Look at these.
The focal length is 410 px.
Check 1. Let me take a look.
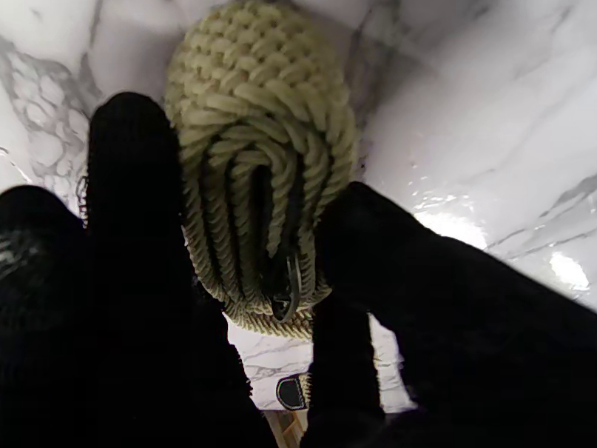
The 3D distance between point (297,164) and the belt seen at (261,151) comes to 9 millimetres.
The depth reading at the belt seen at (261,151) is 85 millimetres.
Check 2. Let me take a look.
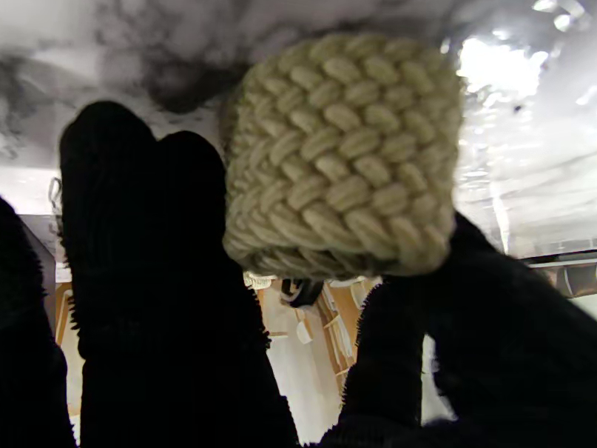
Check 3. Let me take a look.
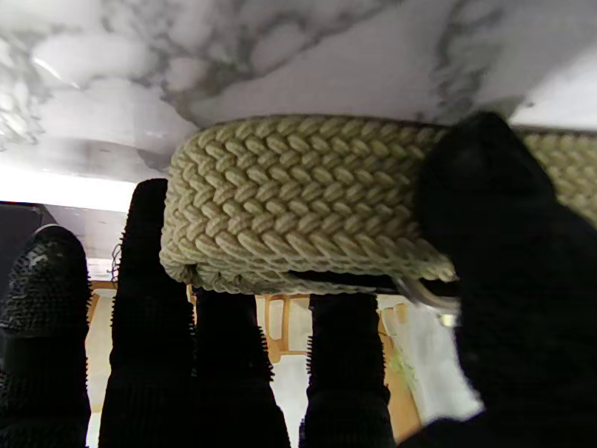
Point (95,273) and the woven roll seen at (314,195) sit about 384 millimetres from each other.
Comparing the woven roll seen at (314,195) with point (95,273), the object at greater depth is point (95,273).
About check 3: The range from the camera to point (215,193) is 75 millimetres.
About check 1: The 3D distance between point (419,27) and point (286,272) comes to 67 millimetres.
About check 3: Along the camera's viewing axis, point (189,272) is 88 millimetres out.
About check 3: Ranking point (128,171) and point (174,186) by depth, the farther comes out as point (128,171).
